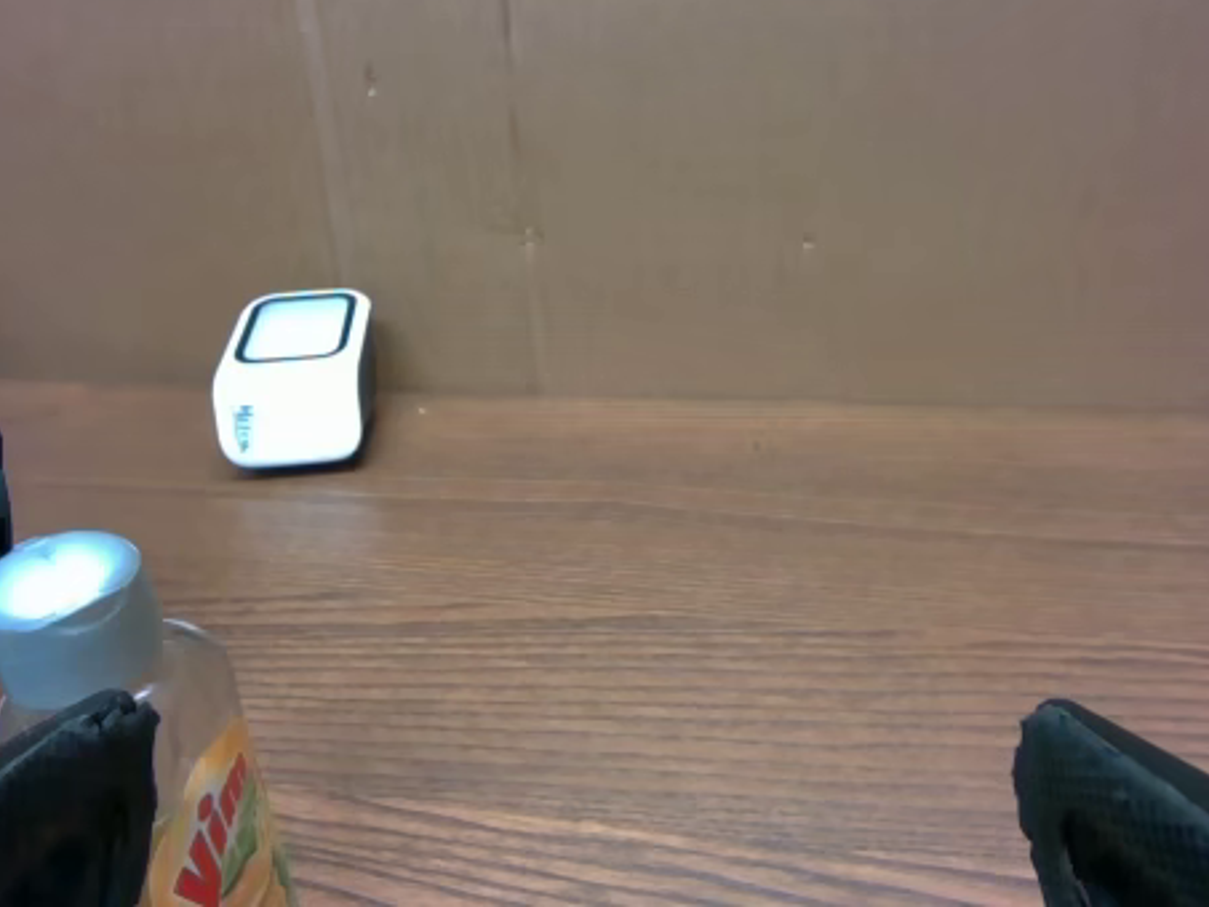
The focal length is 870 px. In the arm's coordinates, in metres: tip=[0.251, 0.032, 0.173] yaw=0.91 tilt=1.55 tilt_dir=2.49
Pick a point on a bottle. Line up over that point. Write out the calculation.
Bottle: at (73, 630)
Going straight down, the gripper lands: below the image
Error right in the image ~ -0.104 m
Error up in the image ~ 0.061 m
Image right, in the arm's axes = (cos(yaw), sin(yaw)) = (cos(0.91), sin(0.91)) = (0.614, 0.790)
Image up, in the arm's axes = (-sin(yaw), cos(yaw)) = (-0.790, 0.614)
Move = error right * image right + error up * image up = -0.104 * (0.614, 0.790) + 0.061 * (-0.790, 0.614) = (-0.112, -0.045) m
Target = tip + move = (0.251, 0.032) + (-0.112, -0.045) = (0.139, -0.013) m
Length of the move = sqrt((-0.112)**2 + (-0.045)**2) = 0.121 m
Already lined up (within 0.02 m)? 0.121 >= 0.02, so no
